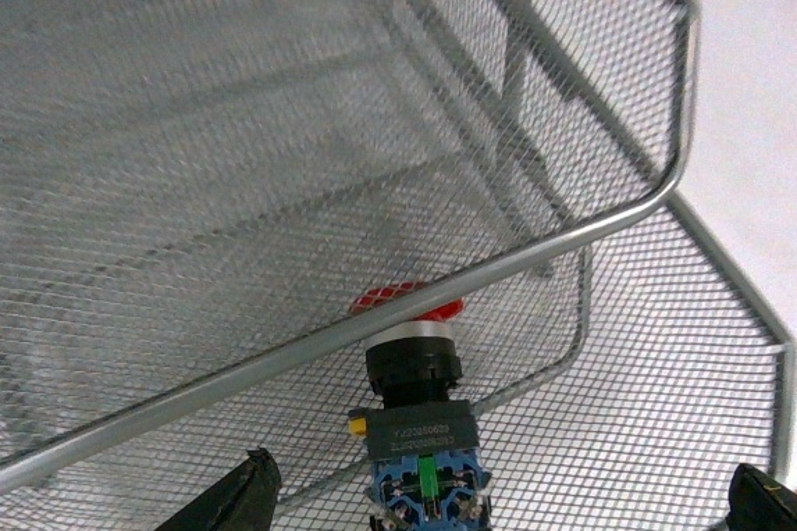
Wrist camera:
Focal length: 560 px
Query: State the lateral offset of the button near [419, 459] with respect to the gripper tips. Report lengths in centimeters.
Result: 1.6 cm to the left
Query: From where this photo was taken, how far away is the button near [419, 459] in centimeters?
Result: approx. 16.4 cm
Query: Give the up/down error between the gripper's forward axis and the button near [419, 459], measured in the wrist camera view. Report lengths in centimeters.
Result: 4.3 cm down
